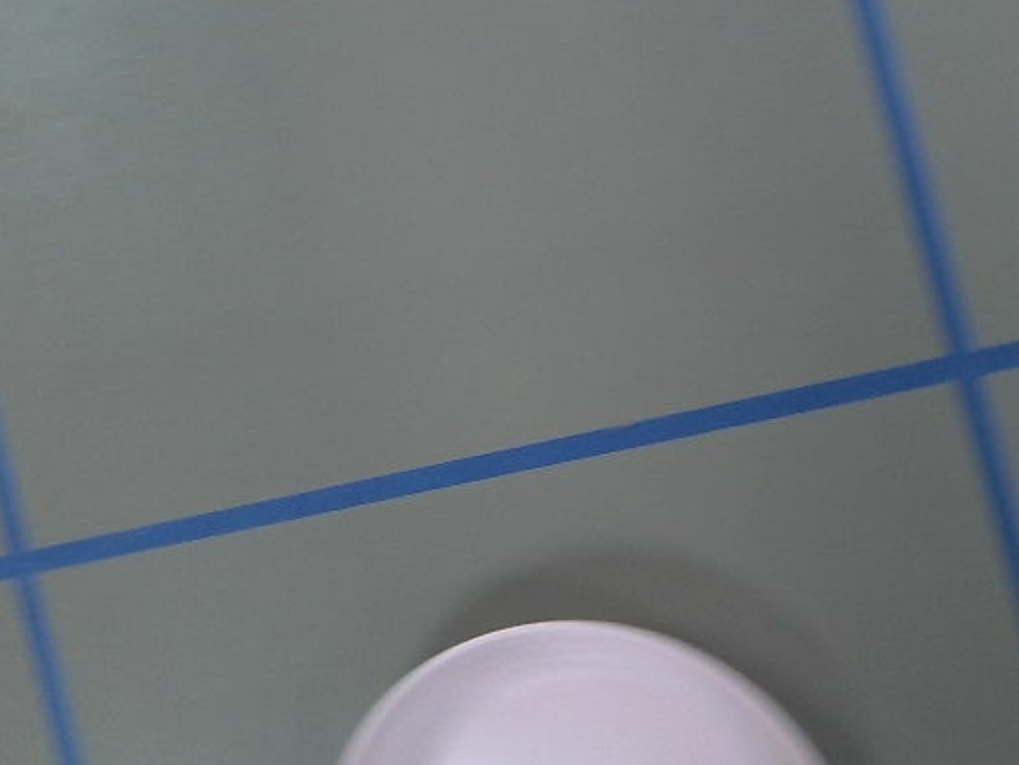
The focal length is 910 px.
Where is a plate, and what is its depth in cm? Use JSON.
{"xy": [564, 713], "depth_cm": 36.8}
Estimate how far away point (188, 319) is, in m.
0.401
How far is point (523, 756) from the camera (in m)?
0.371
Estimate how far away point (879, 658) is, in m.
0.358
